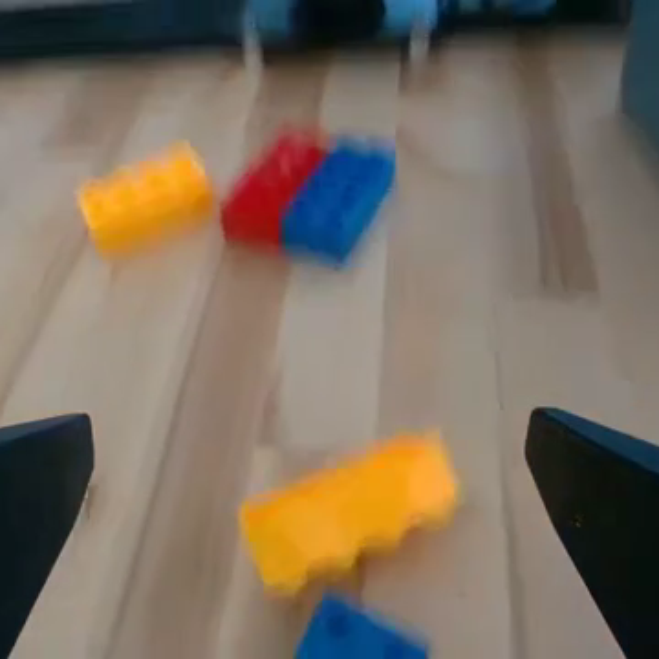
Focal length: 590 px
toward the blue block located at x=339, y=198, the camera-relative depth direction for the yellow block located at x=350, y=509: farther
With respect to the blue block located at x=339, y=198, the fingertips show up on the left side of the frame.
The move from the red block located at x=268, y=183 to the yellow block located at x=350, y=509 in camera left/right, up/down and forward/back is 2.3cm right, 12.5cm down and 10.5cm back.
